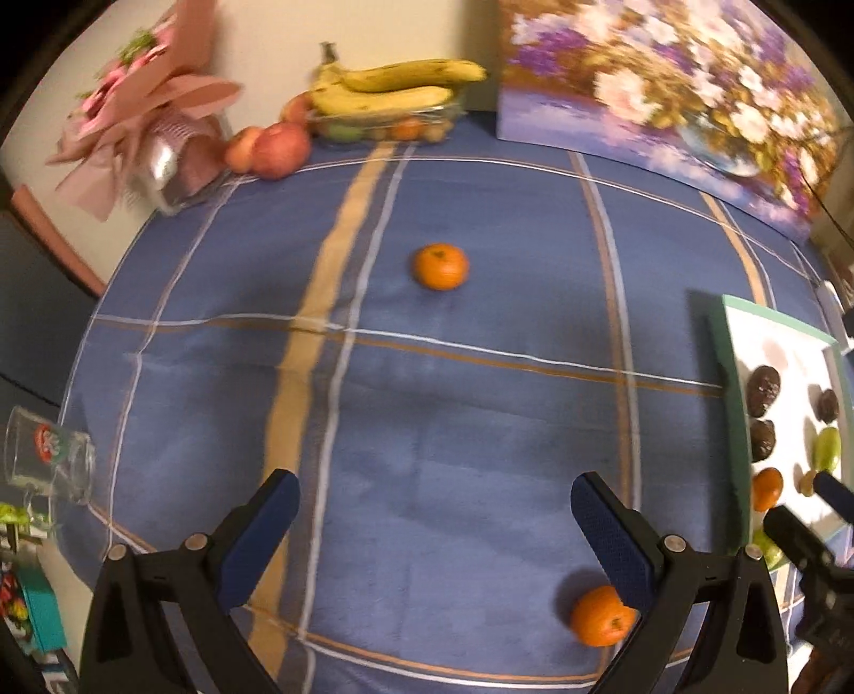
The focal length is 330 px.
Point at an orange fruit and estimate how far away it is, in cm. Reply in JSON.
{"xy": [440, 266], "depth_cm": 21.4}
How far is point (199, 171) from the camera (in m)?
0.289
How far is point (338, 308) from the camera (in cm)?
23.1
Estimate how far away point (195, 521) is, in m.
0.177
